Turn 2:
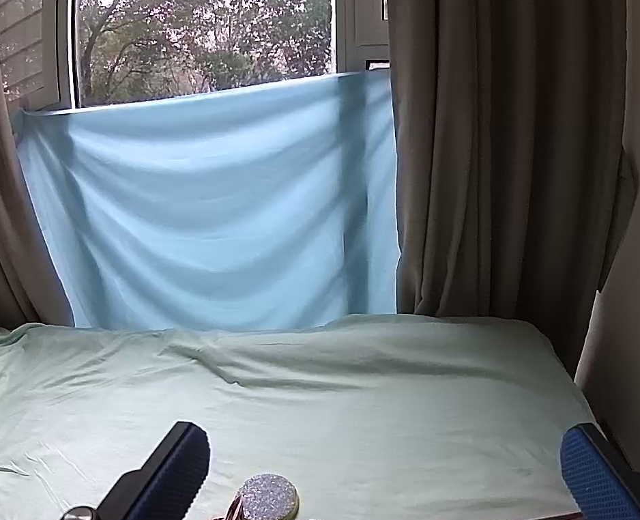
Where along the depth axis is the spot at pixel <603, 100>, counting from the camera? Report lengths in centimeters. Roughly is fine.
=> roughly 74 cm
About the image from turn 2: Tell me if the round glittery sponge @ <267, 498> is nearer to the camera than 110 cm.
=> yes
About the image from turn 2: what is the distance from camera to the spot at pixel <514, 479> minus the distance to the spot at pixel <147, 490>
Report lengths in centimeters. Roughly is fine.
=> roughly 47 cm
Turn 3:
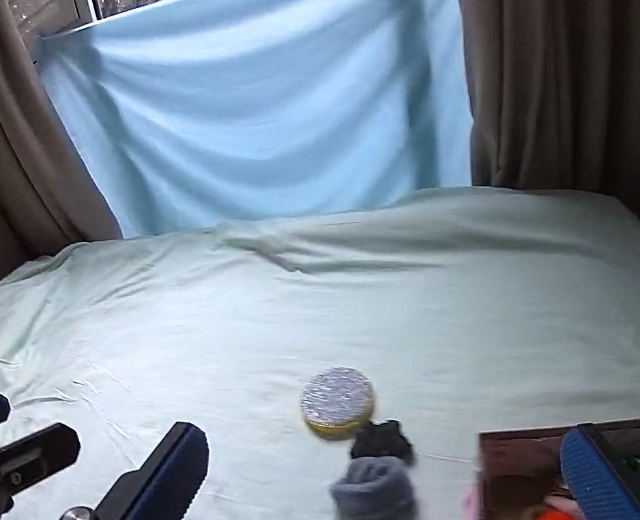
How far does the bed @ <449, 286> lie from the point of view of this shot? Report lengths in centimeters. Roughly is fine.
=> roughly 67 cm
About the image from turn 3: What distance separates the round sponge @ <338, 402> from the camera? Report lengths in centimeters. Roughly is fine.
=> roughly 55 cm
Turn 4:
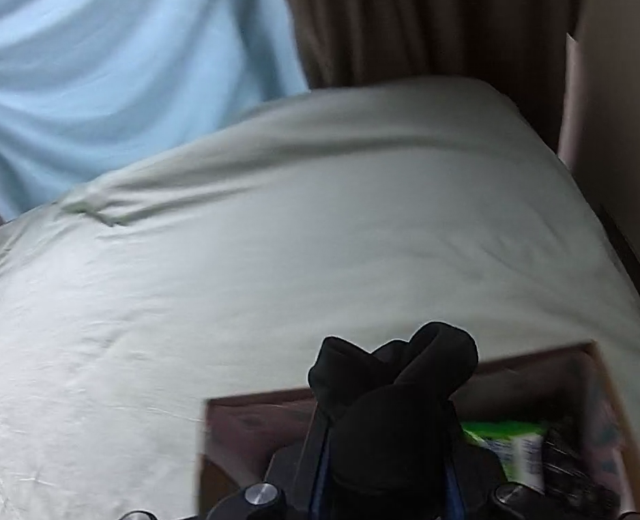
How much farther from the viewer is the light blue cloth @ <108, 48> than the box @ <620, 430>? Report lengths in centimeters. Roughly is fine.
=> roughly 61 cm
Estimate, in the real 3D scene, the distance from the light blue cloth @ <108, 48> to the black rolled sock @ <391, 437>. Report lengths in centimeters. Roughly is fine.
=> roughly 106 cm
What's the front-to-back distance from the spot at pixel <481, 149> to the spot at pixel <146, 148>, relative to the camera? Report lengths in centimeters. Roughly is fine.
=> roughly 46 cm
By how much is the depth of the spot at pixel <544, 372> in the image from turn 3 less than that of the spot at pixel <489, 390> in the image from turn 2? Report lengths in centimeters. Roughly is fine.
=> 25 cm
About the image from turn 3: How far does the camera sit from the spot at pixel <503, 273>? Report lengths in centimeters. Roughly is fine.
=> roughly 66 cm
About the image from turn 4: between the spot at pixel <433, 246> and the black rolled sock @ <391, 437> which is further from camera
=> the spot at pixel <433, 246>
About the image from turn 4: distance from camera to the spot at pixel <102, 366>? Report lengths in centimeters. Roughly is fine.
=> roughly 50 cm
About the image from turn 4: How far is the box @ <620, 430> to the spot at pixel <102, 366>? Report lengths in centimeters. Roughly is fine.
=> roughly 57 cm
